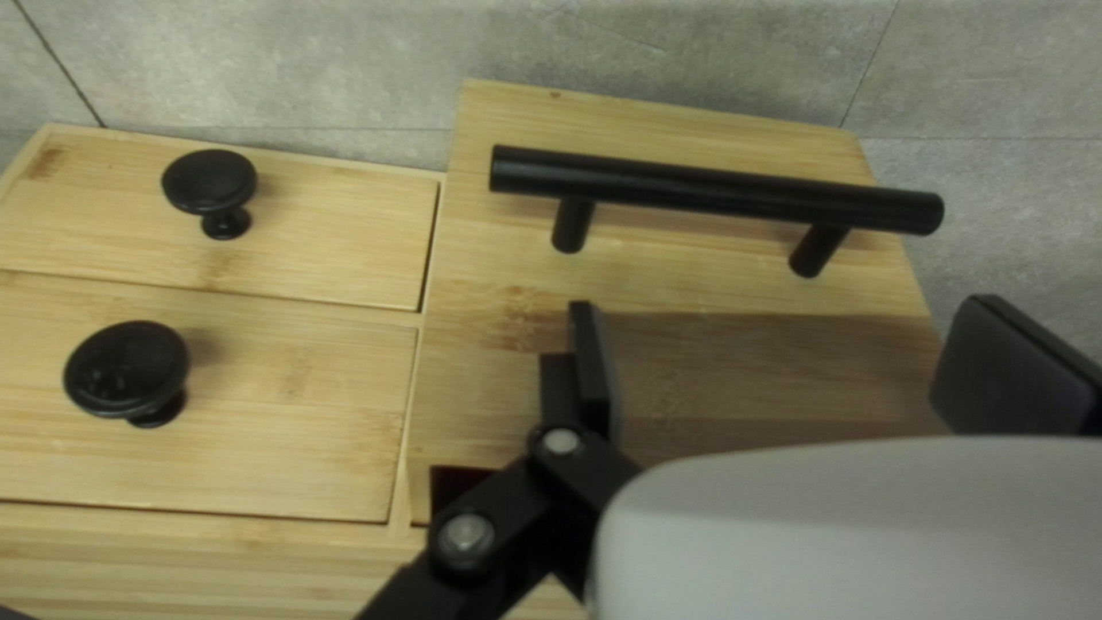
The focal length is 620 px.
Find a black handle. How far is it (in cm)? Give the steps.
Location: (124, 378)
Edge pixels: (71, 354), (182, 384)
Size in pixels = sqrt((182 - 71)**2 + (384 - 354)**2) = 115 px
Actual size ~ 3.2 cm
Depth = focal length * actual size / size in pixels = 620 * 3.2 / 115 = 17.3 cm
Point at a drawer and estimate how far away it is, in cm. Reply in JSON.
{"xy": [277, 446], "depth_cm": 18.2}
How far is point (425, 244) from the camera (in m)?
0.24
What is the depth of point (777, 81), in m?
0.24
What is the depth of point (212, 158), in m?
0.22
